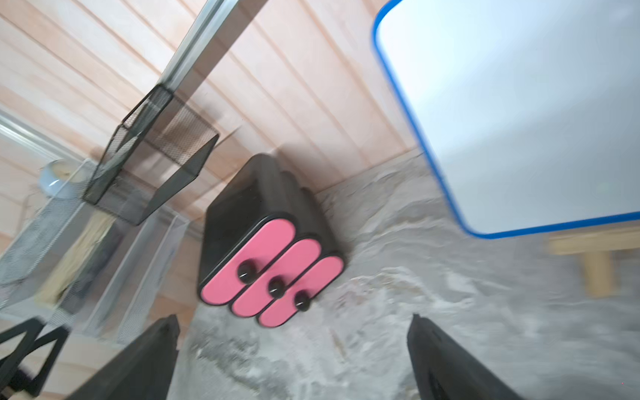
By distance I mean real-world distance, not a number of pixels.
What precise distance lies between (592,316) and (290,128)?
1.533 ft

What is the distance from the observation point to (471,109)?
0.209m

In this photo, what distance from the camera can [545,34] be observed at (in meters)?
0.168

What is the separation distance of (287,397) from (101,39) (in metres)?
0.660

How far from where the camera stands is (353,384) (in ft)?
1.158

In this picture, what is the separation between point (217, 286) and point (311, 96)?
347mm

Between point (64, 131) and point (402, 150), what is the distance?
822mm

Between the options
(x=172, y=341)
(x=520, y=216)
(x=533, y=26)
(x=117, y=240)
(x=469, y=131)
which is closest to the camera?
(x=172, y=341)

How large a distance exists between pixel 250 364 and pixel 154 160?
51.9 centimetres

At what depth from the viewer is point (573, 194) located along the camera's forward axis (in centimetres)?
21.2

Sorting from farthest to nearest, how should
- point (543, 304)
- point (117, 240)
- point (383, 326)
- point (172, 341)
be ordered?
1. point (117, 240)
2. point (383, 326)
3. point (543, 304)
4. point (172, 341)

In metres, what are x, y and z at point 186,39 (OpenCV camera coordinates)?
(-0.216, -0.242, 0.375)

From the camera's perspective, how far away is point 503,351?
0.278m

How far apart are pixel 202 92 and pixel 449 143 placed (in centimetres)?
45.8

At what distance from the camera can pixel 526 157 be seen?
21.1 centimetres

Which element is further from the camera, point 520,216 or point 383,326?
point 383,326

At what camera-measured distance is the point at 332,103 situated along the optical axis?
0.470 meters

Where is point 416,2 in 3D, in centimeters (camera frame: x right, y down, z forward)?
(7.0, -13.4, 18.5)

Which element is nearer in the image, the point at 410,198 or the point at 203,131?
the point at 410,198

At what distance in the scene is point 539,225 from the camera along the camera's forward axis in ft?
0.774

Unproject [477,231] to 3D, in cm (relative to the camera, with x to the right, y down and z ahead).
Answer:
(15.2, 2.8, 26.4)

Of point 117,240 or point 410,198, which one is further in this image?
point 117,240

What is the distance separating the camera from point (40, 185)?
55.6cm
